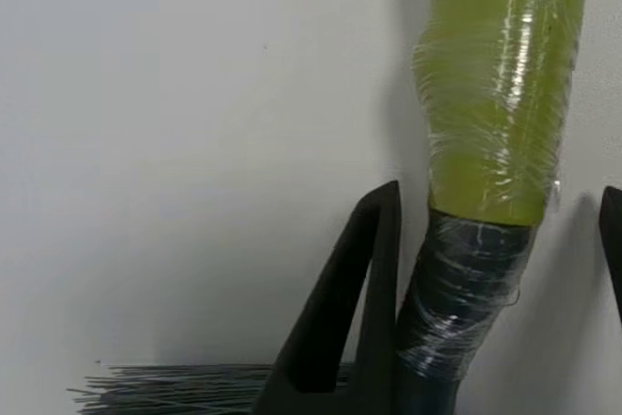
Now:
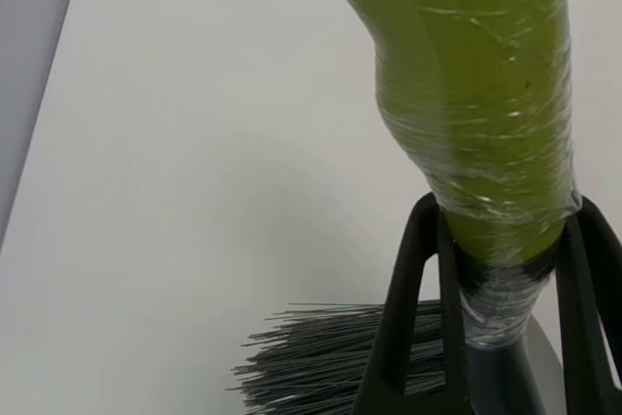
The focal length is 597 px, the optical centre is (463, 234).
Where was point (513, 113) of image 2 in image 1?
moved
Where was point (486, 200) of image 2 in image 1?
moved
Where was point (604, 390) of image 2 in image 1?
on the gripper
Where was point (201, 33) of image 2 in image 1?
out of view
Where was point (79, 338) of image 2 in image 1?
out of view
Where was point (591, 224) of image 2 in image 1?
on the gripper
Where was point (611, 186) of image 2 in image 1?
out of view
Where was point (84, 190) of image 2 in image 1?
out of view
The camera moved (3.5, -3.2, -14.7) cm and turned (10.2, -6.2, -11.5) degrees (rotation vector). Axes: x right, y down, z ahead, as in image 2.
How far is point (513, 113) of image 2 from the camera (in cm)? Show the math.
Same point in image 1: it moved, so can't triangulate
Depth: about 8.9 cm
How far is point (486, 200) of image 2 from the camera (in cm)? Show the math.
Same point in image 1: it moved, so can't triangulate
Depth: about 10.0 cm
